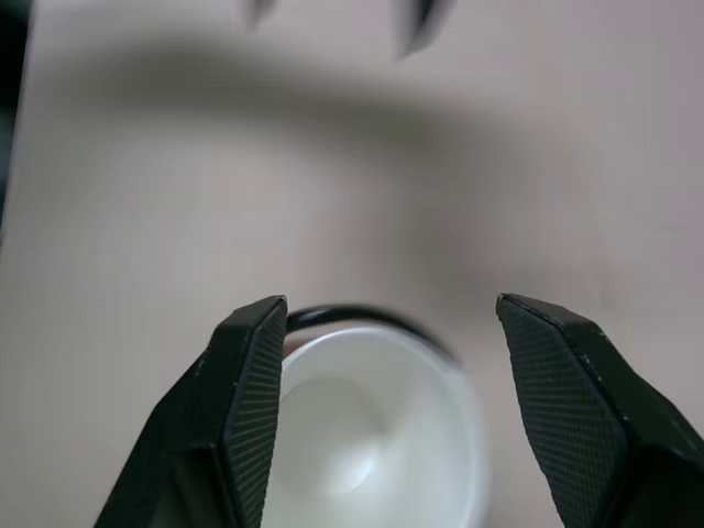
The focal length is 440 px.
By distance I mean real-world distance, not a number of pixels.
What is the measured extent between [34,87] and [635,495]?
1.185ft

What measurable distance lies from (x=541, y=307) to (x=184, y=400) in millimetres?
70

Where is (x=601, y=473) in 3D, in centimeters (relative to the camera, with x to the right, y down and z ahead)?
(3.8, 3.1, 6.4)

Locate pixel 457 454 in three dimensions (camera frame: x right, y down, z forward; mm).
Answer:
(44, 76, 174)

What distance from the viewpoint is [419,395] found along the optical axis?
0.188 meters

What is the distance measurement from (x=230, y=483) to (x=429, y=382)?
0.131m

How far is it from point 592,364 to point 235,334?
58 millimetres

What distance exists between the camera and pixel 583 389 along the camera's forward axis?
0.067 m

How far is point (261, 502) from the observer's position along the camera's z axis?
0.243 ft

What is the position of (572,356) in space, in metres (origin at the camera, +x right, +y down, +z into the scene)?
(0.037, 0.015, 0.071)

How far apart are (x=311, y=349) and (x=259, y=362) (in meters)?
0.084

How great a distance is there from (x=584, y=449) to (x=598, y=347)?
1.6 cm

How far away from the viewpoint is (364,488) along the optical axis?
0.228 metres

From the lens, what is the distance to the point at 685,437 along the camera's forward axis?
59 millimetres

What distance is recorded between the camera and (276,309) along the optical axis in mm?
91

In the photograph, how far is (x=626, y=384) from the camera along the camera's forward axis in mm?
64

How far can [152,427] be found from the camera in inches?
2.41

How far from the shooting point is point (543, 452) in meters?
0.081
